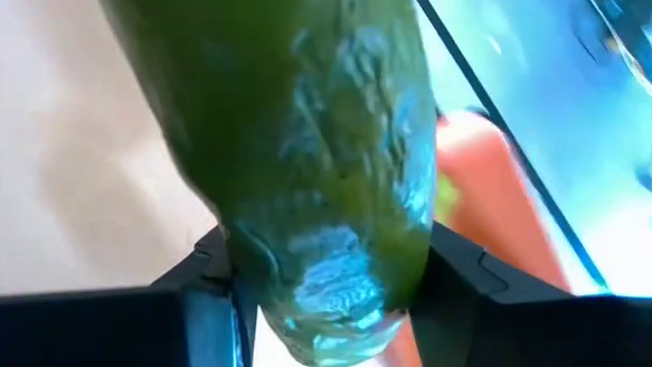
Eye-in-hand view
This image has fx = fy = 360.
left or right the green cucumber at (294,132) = left
